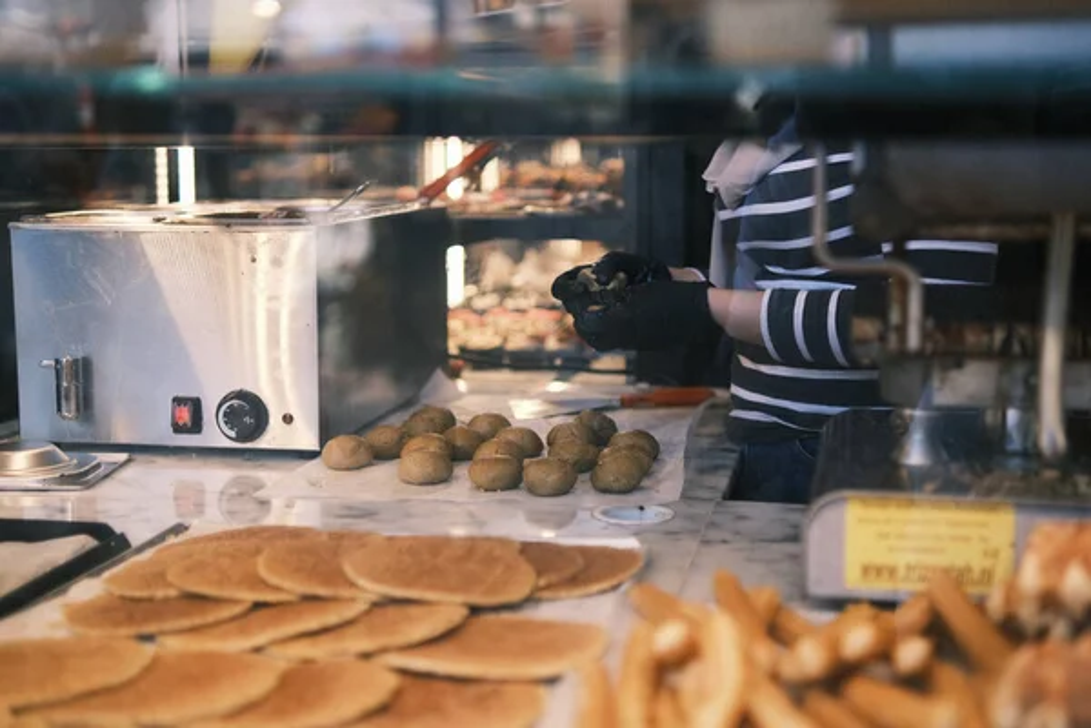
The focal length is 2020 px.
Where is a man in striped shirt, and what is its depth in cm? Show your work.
Position in the image: (770, 308)
Endpoints: (730, 494), (850, 151)
Apparent size = √((850 − 730)² + (494 − 151)²) = 363 px
Physical size ≈ 41.3 cm
Distance from the camera = focal length × physical size / apparent size = 2020 × 41.3 / 363 = 229.8 cm
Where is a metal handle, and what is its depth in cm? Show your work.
Position in the image: (1055, 337)
Endpoints: (1048, 459), (1062, 213)
Apparent size = √((1062 − 1048)² + (459 − 213)²) = 246 px
Physical size ≈ 19.6 cm
Distance from the camera = focal length × physical size / apparent size = 2020 × 19.6 / 246 = 160.9 cm
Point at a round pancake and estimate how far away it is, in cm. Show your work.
Position in the image: (504, 650)
Endpoints: (379, 659), (606, 641)
Apparent size = √((606 − 379)² + (659 − 641)²) = 228 px
Physical size ≈ 18.5 cm
Distance from the camera = focal length × physical size / apparent size = 2020 × 18.5 / 228 = 163.9 cm
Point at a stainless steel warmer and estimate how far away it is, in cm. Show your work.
Position in the image: (224, 321)
Endpoints: (17, 339), (442, 303)
Apparent size = √((442 − 17)² + (339 − 303)²) = 427 px
Physical size ≈ 49.1 cm
Distance from the camera = focal length × physical size / apparent size = 2020 × 49.1 / 427 = 232.3 cm
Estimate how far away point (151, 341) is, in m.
2.320
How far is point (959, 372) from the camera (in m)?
1.720
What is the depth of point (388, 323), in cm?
251.5
